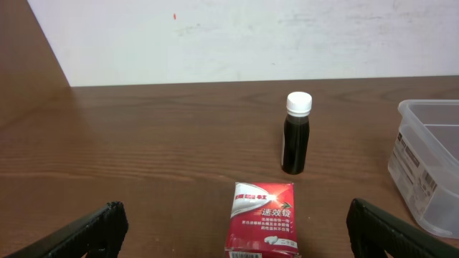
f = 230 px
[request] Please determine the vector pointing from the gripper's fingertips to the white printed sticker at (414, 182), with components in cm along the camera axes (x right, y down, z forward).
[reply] (19.9, 2.3, 15.3)
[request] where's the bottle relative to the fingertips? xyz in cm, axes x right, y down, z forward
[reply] (8.2, -3.9, 19.4)
